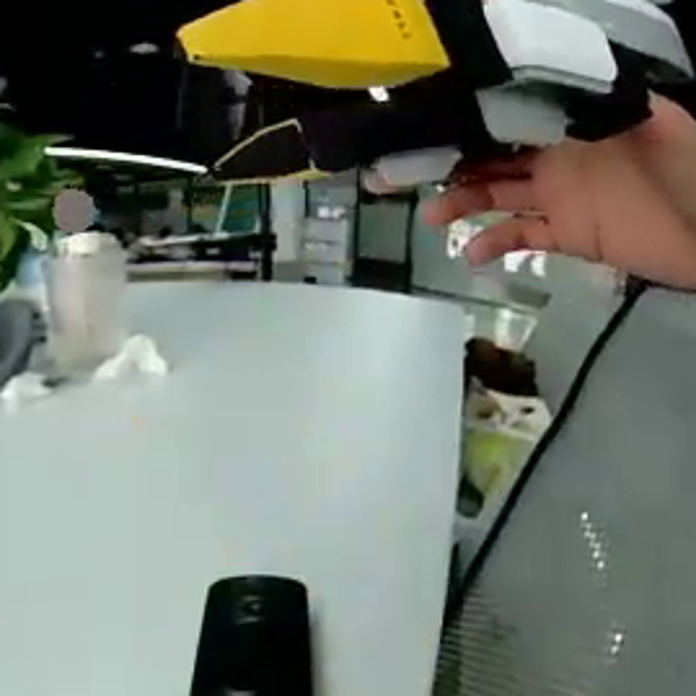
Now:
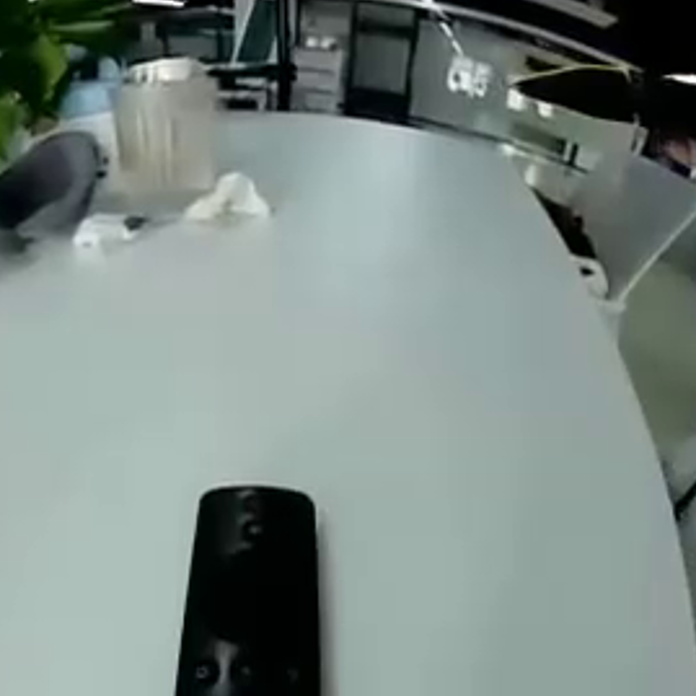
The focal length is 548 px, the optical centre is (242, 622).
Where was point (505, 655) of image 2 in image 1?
[169, 692]
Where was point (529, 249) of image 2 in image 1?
[410, 380]
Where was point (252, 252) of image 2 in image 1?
[131, 404]
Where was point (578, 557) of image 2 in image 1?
hidden
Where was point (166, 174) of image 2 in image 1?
[83, 338]
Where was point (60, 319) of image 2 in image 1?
out of view
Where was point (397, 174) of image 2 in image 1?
[316, 331]
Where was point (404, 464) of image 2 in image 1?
[151, 553]
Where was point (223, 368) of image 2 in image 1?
[50, 492]
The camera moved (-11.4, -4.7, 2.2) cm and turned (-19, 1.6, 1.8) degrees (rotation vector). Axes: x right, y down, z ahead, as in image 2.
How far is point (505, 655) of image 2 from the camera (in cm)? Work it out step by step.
In image 1: (169, 692)
Lens distortion: too large to triangulate
Depth ≈ 16.0 cm
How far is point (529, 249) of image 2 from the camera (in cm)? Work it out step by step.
In image 1: (410, 380)
Lens distortion: too large to triangulate
Depth ≈ 35.0 cm
